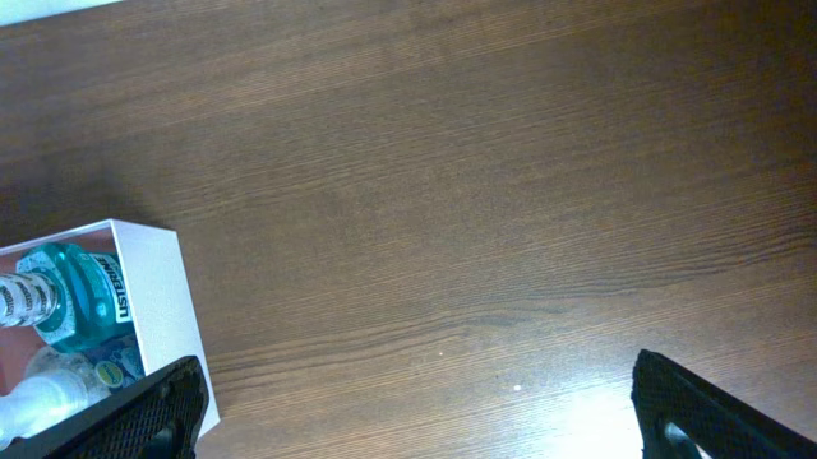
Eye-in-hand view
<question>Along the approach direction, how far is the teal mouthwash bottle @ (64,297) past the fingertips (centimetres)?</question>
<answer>The approach depth from the fingertips to the teal mouthwash bottle @ (64,297) is about 15.9 cm.</answer>
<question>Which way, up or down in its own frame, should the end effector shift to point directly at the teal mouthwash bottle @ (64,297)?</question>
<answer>In the tool frame, pointing straight at the teal mouthwash bottle @ (64,297) requires the gripper to move down.</answer>
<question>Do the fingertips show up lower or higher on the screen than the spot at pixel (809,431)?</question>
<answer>In the picture, the fingertips appear higher than the spot at pixel (809,431).</answer>
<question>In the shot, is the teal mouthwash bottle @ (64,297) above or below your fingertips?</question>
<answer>In the shot, the teal mouthwash bottle @ (64,297) is above the fingertips.</answer>
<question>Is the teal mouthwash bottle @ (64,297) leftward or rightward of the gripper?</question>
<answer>Compared with the jaws, the teal mouthwash bottle @ (64,297) is off to the left.</answer>
